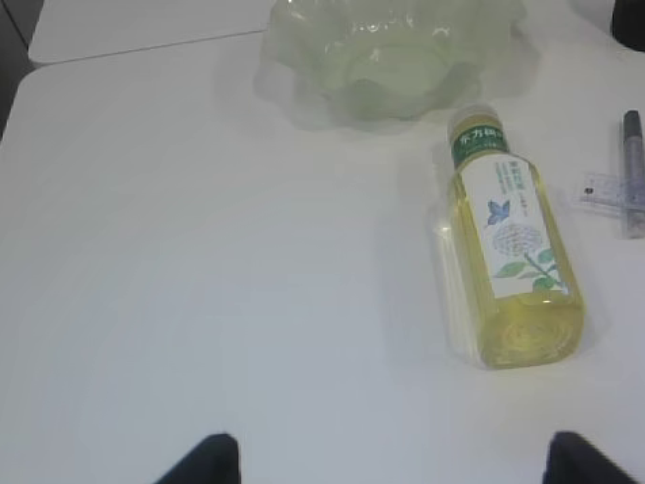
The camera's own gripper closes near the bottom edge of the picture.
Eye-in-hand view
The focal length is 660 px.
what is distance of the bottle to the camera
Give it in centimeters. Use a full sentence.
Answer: The distance between the camera and the bottle comes out to 39.1 cm.
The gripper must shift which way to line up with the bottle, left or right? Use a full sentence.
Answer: For alignment with the bottle, the direction of travel is right.
